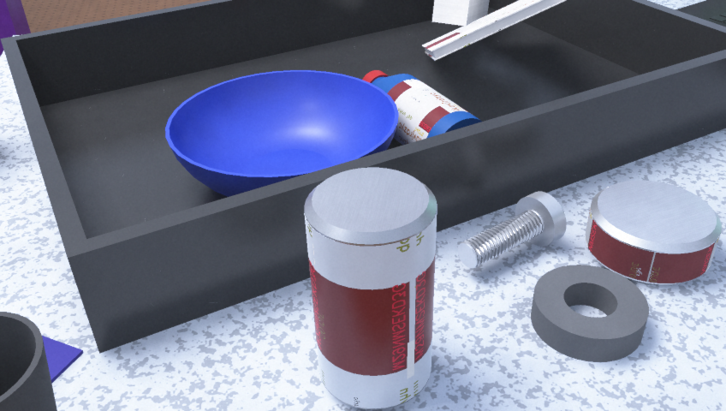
the can @ <372, 284> z distance from camera: 33.4 centimetres.
closer: the bowl @ <278, 128> or the spot at pixel <26, 359>: The spot at pixel <26, 359>.
estimated 3D distance, the spot at pixel <547, 223> to the bolt @ <527, 225>: 1.4 centimetres.
the can @ <372, 284> to the spot at pixel <14, 382> dist: 19.0 centimetres.
farther object (the bolt @ <527, 225> | the spot at pixel <14, 382>): The bolt @ <527, 225>.
